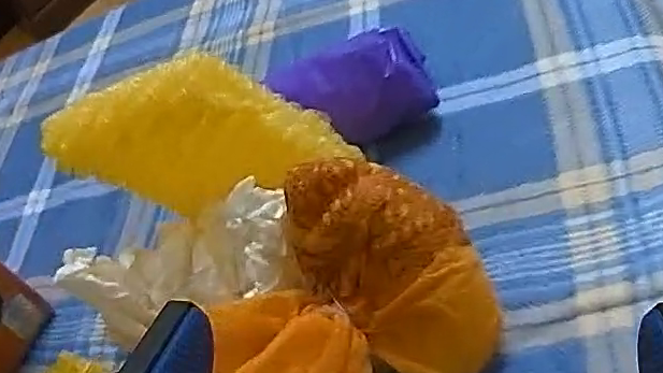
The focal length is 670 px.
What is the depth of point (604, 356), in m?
0.143
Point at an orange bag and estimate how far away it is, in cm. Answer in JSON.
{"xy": [361, 313], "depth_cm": 13.7}
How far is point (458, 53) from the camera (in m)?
0.227
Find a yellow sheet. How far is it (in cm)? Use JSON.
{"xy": [177, 130], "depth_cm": 14.0}
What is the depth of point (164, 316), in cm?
10.3
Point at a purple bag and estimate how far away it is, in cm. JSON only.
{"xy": [356, 86], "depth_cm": 19.8}
